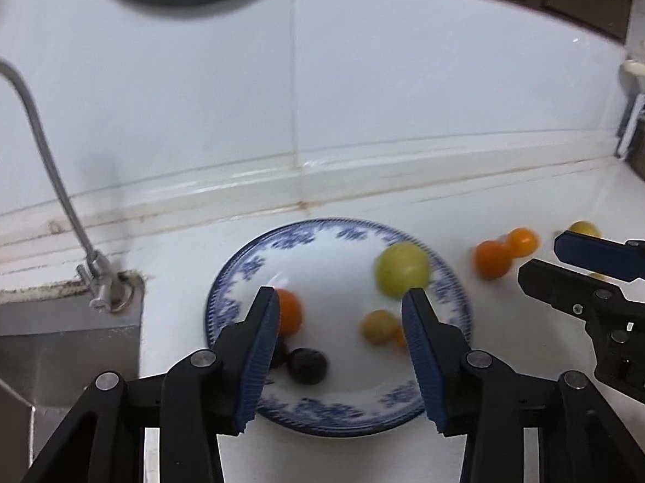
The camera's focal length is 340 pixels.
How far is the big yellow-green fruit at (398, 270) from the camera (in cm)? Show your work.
Actual size: about 4.7 cm
Endpoints: (376, 282), (428, 256)
Apparent size = sqrt((428 - 376)^2 + (282 - 256)^2) = 58 px
Depth = focal length * actual size / apparent size = 340 * 4.7 / 58 = 27.6 cm
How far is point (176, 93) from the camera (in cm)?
27.2
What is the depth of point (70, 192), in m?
0.281
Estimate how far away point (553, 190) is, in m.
0.433
